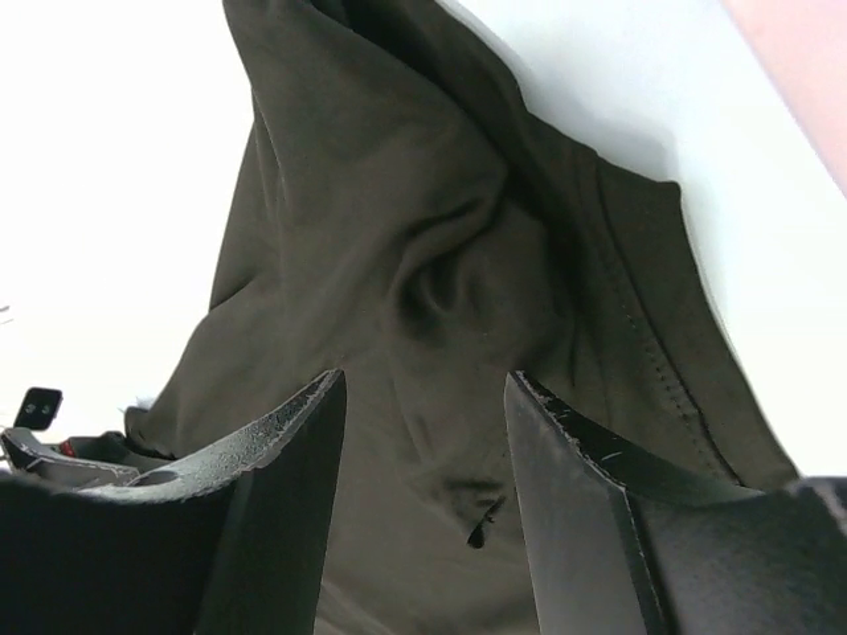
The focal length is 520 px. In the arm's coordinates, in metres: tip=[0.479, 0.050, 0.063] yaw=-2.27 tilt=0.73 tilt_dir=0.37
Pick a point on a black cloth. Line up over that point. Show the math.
Black cloth: at (428, 244)
Spot straight below the gripper: (485, 331)
Error right in the image ~ -0.019 m
Error up in the image ~ 0.029 m
Image right, in the arm's axes = (cos(yaw), sin(yaw)) = (cos(-2.27), sin(-2.27)) = (-0.644, -0.765)
Image up, in the arm's axes = (-sin(yaw), cos(yaw)) = (0.765, -0.644)
Move = error right * image right + error up * image up = -0.019 * (-0.644, -0.765) + 0.029 * (0.765, -0.644) = (0.034, -0.004) m
Goal = tip + move = (0.479, 0.050) + (0.034, -0.004) = (0.513, 0.046) m
Distance to move = sqrt(0.034**2 + (-0.004)**2) = 0.034 m
Lined up to begin with (within 0.02 m)? 0.034 >= 0.02, so no
